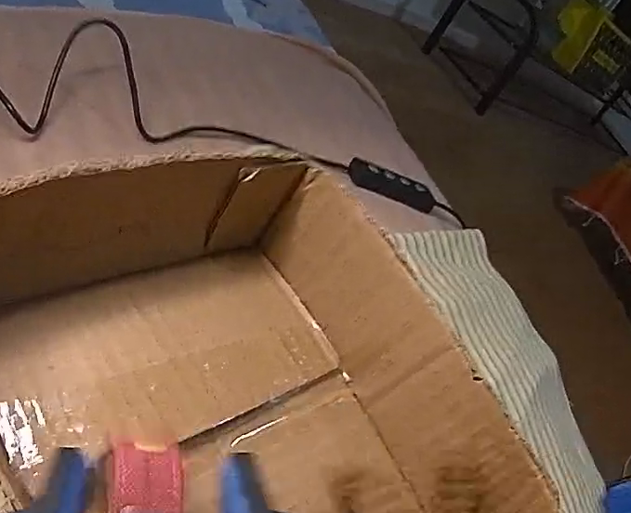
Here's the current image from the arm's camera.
In this picture, how far from the camera is pixel (x=96, y=190)? Use mm. Say it as you would aloud.
=> one hundred ninety millimetres
In this picture, how far from the camera is pixel (x=349, y=164)? Use mm. Say it as you would aloud.
=> four hundred three millimetres
In this picture, how far from the camera is pixel (x=510, y=15)? Use mm. Say it as you would aloud.
=> one thousand nine hundred twenty-eight millimetres
